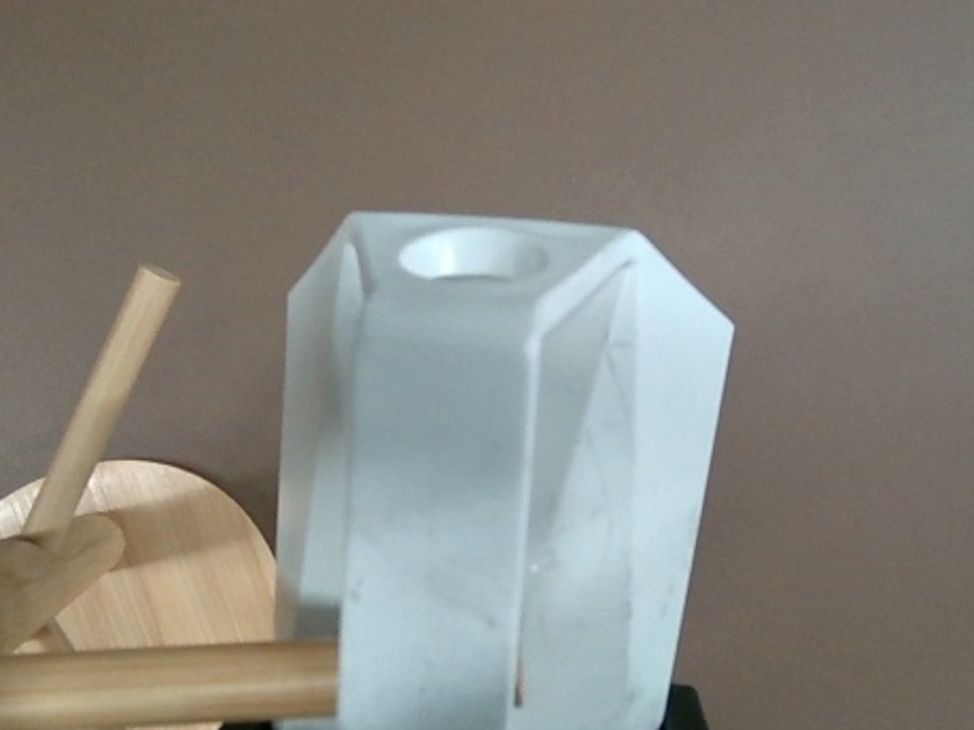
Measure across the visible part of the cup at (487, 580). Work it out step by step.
Real size ≈ 6.5 cm
Edge pixels: (280, 571), (687, 589)
Apparent size = √((687 − 280)² + (589 − 571)²) = 407 px
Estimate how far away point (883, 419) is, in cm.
47.9
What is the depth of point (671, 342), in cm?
12.0
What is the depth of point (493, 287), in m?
0.102
